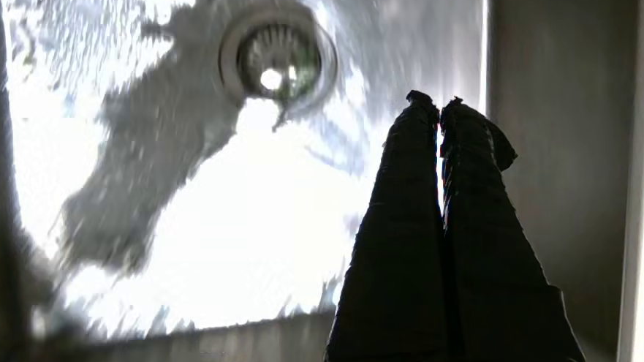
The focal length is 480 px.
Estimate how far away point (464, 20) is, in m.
0.532
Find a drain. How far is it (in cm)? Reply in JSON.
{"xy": [278, 53], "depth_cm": 48.1}
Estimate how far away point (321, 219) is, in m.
0.521
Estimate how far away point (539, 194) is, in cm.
47.3
